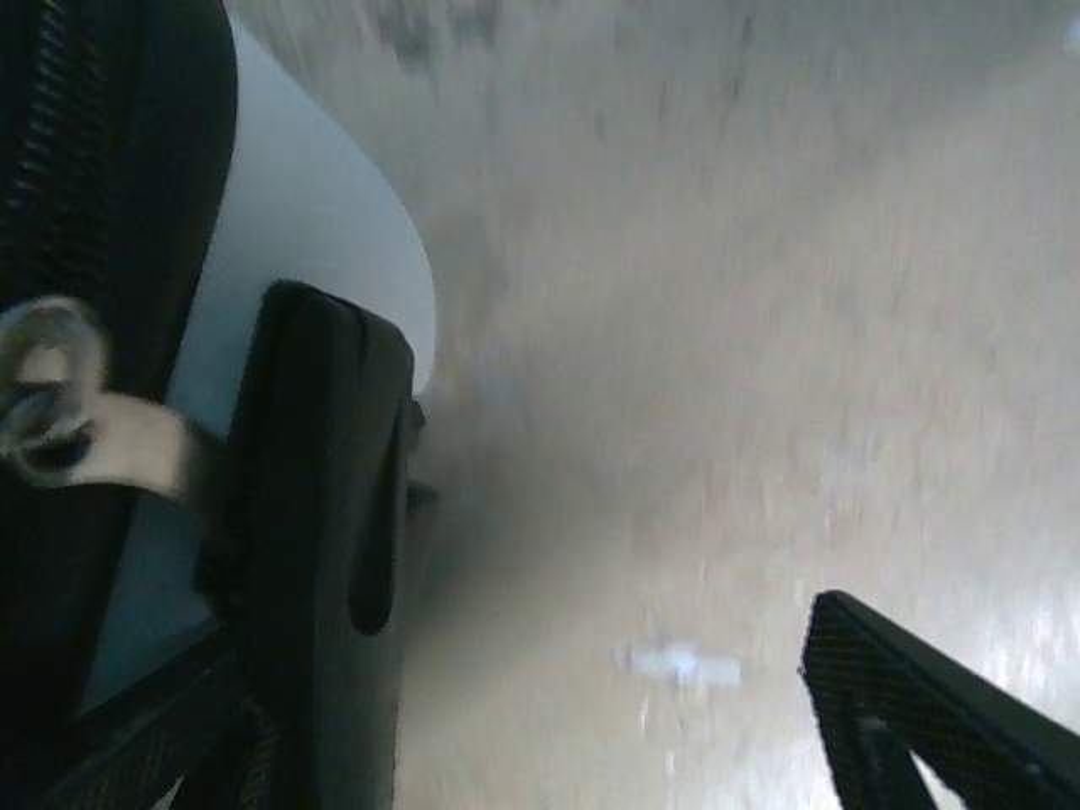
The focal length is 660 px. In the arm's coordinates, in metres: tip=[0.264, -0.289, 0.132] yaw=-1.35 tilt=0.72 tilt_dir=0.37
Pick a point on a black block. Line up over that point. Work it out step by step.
Black block: at (321, 507)
Spot straight below the gripper: (598, 599)
Gap right in the image: about -0.025 m
Gap up in the image: about 0.017 m
Image right, in the arm's axes = (cos(yaw), sin(yaw)) = (cos(-1.35), sin(-1.35)) = (0.219, -0.976)
Image up, in the arm's axes = (-sin(yaw), cos(yaw)) = (0.976, 0.219)
Move = gap right * image right + gap up * image up = -0.025 * (0.219, -0.976) + 0.017 * (0.976, 0.219) = (0.011, 0.028) m
Goal = tip + move = (0.264, -0.289) + (0.011, 0.028) = (0.275, -0.261) m
Length of the move = sqrt(0.011^2 + 0.028^2) = 0.030 m
Lined up before moving (within 0.02 m)? 0.030 >= 0.02, so no
